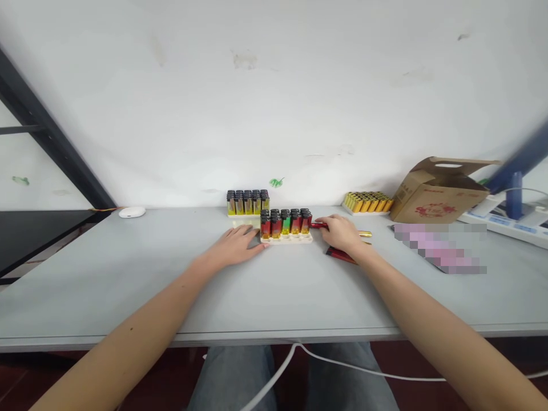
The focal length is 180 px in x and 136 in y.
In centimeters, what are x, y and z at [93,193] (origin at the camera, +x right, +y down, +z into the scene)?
(-50.1, -4.6, 47.9)

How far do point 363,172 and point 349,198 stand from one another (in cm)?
10.0

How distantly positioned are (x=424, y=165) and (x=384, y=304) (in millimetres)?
424

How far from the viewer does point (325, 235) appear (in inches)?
15.96

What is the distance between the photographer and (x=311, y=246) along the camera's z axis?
40.4 centimetres

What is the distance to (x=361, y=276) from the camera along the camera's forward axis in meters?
0.332

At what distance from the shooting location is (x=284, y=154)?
1.517 feet

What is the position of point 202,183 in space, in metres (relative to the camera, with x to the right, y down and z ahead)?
(-0.201, -0.083, 0.499)

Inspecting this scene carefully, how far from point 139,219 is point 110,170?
187 mm

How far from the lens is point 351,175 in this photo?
0.532 metres

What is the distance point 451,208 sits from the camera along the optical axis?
1.503 ft

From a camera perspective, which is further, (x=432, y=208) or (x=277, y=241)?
(x=432, y=208)

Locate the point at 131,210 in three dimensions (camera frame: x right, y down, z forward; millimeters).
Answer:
(-407, 17, 499)

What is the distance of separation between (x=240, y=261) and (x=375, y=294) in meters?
0.235

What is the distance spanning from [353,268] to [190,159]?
0.492 m

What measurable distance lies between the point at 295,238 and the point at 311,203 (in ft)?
0.734

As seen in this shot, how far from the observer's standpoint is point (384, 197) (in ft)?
1.747

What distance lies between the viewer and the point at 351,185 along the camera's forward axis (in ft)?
1.820

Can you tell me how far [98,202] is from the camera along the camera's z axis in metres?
0.505
